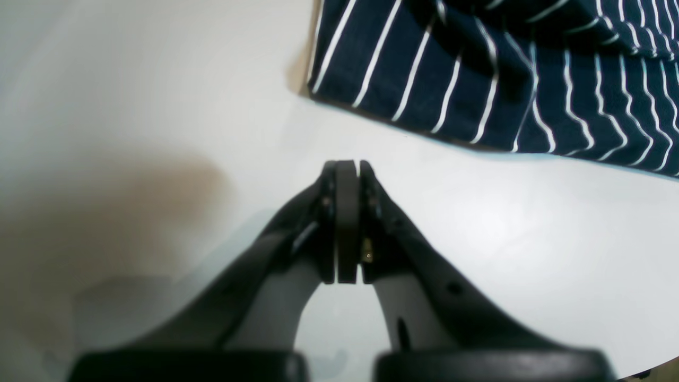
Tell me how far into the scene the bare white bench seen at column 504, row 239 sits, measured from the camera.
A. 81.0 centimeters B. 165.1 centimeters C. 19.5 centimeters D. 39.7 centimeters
C. 19.5 centimeters

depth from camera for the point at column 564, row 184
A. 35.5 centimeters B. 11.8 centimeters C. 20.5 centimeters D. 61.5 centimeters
C. 20.5 centimeters

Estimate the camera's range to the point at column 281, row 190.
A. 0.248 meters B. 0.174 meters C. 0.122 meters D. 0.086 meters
B. 0.174 meters

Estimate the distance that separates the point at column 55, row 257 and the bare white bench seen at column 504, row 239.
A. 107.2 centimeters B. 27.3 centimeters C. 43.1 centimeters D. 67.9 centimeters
B. 27.3 centimeters

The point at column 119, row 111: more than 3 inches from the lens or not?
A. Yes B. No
A. Yes

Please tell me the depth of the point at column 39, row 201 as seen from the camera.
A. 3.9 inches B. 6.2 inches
B. 6.2 inches

